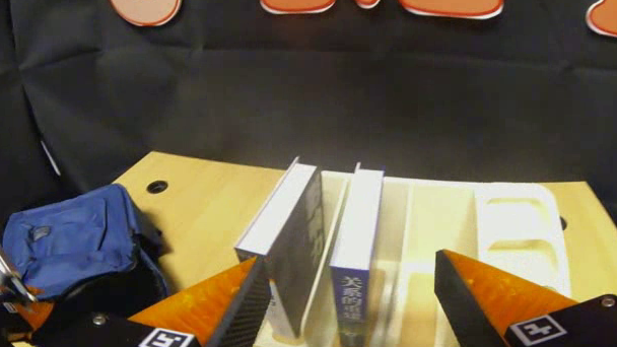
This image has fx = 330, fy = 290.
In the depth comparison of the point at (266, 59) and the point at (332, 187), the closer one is the point at (332, 187).
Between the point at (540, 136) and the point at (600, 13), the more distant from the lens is the point at (540, 136).
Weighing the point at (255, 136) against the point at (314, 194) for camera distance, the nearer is the point at (314, 194).
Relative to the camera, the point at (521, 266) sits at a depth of 296 mm.
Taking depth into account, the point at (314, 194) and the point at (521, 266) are 258 mm apart.
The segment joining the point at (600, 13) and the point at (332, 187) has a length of 523 mm.
